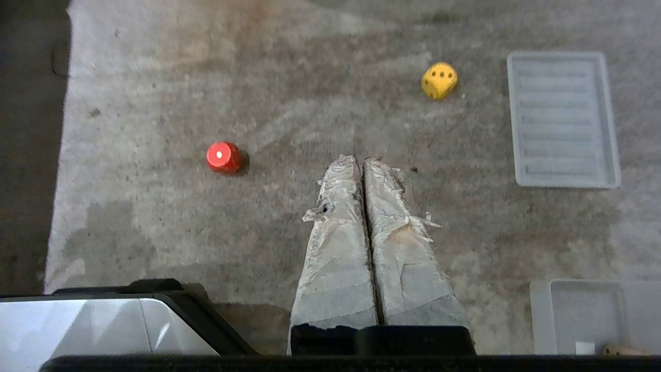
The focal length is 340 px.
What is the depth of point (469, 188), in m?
0.63
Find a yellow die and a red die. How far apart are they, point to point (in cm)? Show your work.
Yellow die: pixel (440, 80), depth: about 62.1 cm
Red die: pixel (224, 157), depth: about 62.1 cm
Offset in the image plane: about 42.7 cm
Depth offset = 62.1 - 62.1 = 0.0 cm
Straight-line distance = sqrt(offset in the image plane^2 + depth offset^2) = sqrt(42.7^2 + 0.0^2) = 42.7 cm
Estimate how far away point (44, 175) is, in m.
0.69
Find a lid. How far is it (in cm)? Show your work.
Location: (563, 119)
Edges: (511, 124), (613, 115)
Size in the image = sqrt((613 - 511)^2 + (124 - 115)^2) = 102 px
Real size: about 19.2 cm
Distance = focal length * real size / size in the image = 340 * 19.2 / 102 = 64.0 cm
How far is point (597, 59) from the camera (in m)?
0.66
